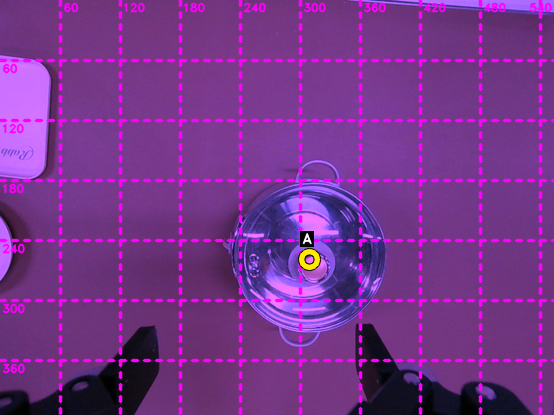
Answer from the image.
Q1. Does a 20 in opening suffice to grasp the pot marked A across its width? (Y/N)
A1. Y

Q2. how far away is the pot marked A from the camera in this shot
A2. Estimated at 18.8 in.

